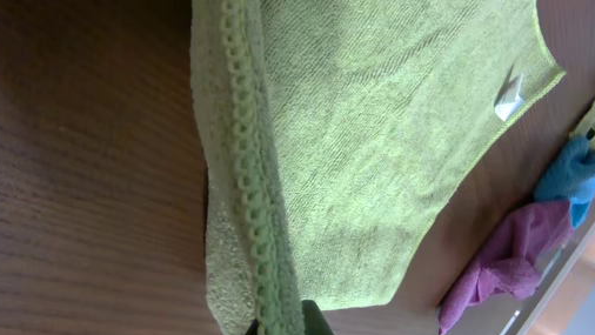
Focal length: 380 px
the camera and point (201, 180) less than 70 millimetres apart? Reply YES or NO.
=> NO
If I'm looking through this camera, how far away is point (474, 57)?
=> roughly 257 millimetres
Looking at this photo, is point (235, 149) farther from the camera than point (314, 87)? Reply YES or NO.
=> NO
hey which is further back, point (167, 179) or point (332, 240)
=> point (332, 240)
